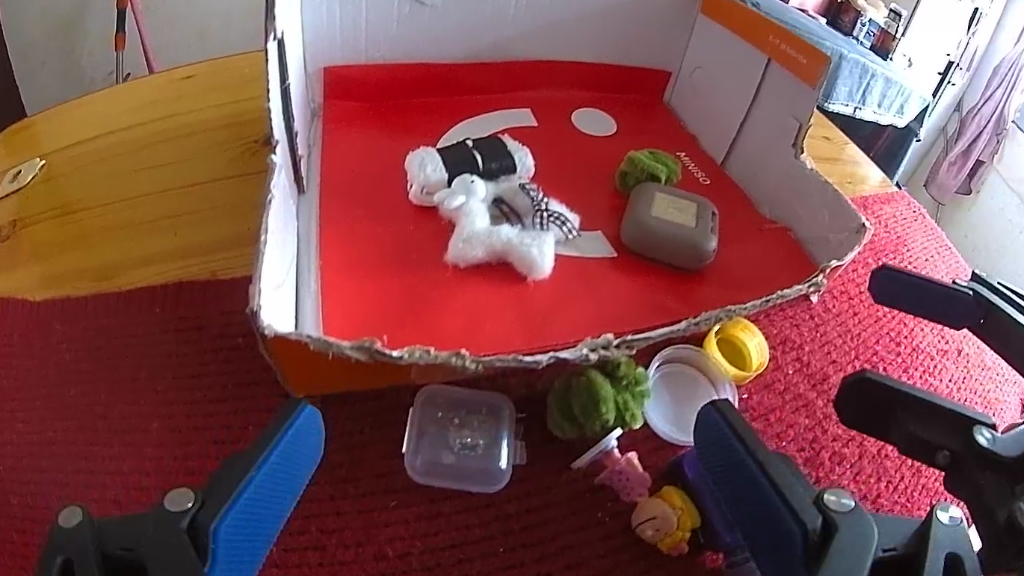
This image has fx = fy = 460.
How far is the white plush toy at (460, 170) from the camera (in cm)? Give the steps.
Actual size ≈ 6.4 cm
Edge pixels: (407, 179), (533, 158)
Size in pixels = √((533 - 407)² + (179 - 158)²) = 128 px
Depth = focal length × actual size / size in pixels = 460 × 6.4 / 128 = 23.0 cm
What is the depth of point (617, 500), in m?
0.142
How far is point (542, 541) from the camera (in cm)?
13.1
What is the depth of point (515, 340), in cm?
17.1
